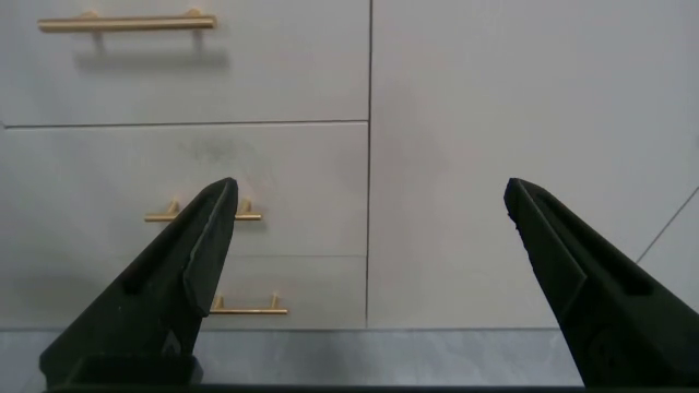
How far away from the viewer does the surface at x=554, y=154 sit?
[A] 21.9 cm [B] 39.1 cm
[B] 39.1 cm

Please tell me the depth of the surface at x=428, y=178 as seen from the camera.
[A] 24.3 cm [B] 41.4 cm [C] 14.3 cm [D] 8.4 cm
[B] 41.4 cm

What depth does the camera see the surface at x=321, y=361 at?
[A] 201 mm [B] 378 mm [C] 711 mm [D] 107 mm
[C] 711 mm

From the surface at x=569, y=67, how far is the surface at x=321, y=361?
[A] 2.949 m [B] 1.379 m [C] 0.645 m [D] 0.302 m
[C] 0.645 m

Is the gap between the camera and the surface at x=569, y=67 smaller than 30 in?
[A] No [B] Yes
[B] Yes

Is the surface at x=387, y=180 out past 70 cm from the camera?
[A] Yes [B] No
[B] No

